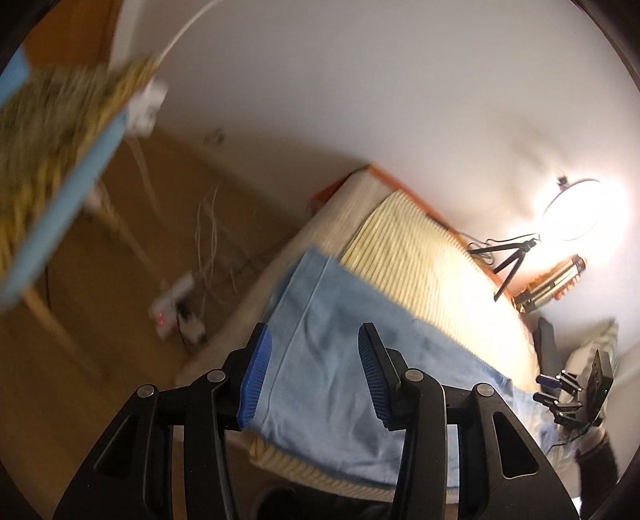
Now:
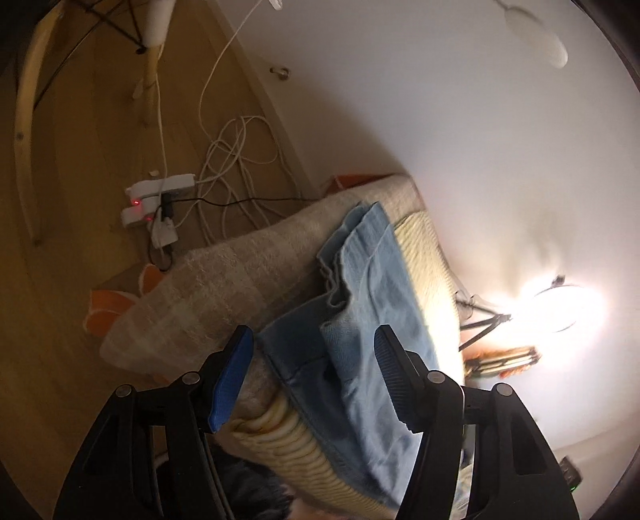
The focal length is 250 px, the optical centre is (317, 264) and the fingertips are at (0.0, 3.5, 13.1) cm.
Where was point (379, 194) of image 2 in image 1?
[320, 227]
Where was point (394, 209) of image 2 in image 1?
[342, 228]
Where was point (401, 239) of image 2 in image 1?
[355, 257]
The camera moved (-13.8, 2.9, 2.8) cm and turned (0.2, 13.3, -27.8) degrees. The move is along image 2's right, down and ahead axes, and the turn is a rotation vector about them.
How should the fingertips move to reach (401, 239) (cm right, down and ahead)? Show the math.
Same point in image 1: (355, 257)
Lens distortion: small
With the camera's turn undone = (355, 257) rotated by (-0.2, -13.3, 27.8) degrees = (298, 262)
Disparity in x = 298 - 401 = -103 px
Pixels from centre = 298 - 317 = -19 px
Depth = (focal length × move right - pixels from centre × move ahead) / disparity = (250 × (-13.8) - (-19) × 2.8) / (-103) = (-3450 - (-53.2)) / (-103) = -3396.8 / (-103) = 33.0 cm
Right of the camera ≈ 11.6 cm
Down from the camera ≈ -3.5 cm
From the fingertips = (right, down, depth) - fingertips = (11.6, -3.5, 33.0) - (0.0, 3.5, 13.1) = (11.6, -7.0, 19.9) cm
Is that point where the fingertips would close? no
